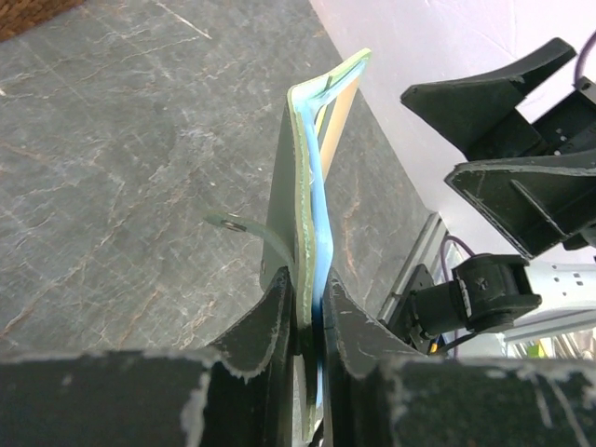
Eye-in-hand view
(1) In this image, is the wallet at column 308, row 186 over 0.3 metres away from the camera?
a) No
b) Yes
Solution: a
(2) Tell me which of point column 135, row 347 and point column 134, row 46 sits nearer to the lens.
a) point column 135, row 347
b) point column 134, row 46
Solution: a
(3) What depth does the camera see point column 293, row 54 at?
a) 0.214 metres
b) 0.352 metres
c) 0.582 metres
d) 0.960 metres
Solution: c
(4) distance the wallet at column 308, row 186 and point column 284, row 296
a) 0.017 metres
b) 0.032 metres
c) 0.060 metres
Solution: b
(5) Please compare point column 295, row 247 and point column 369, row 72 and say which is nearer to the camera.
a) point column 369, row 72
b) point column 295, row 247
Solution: b
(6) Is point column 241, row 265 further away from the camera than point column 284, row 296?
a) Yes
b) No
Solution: a
